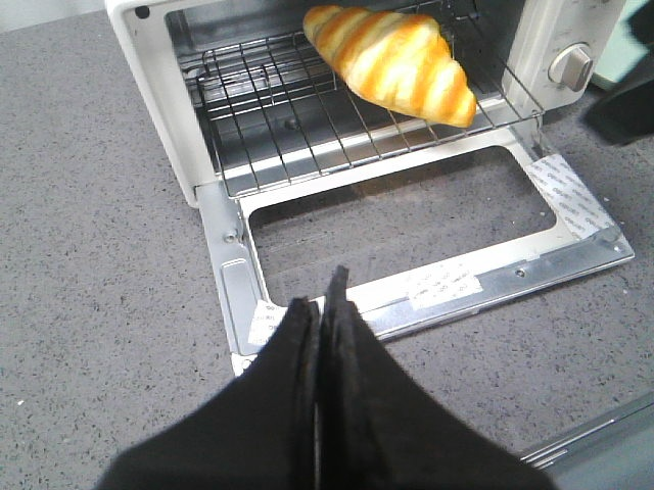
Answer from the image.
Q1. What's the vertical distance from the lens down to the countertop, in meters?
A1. 0.338m

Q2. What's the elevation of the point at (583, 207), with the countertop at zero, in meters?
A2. 0.039m

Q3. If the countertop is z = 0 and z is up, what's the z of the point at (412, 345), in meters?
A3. 0.000m

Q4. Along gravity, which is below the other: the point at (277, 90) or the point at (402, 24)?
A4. The point at (277, 90)

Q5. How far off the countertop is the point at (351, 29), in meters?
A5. 0.124m

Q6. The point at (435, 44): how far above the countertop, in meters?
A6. 0.120m

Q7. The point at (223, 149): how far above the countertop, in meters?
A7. 0.044m

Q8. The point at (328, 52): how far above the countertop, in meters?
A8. 0.103m

